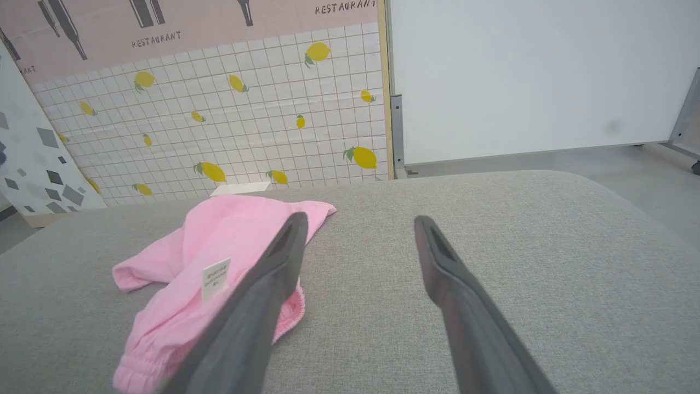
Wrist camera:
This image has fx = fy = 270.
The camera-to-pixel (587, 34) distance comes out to 89 cm.
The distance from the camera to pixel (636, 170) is 105 cm.
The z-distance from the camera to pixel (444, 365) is 21 cm.
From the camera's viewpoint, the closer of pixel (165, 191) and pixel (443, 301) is pixel (443, 301).
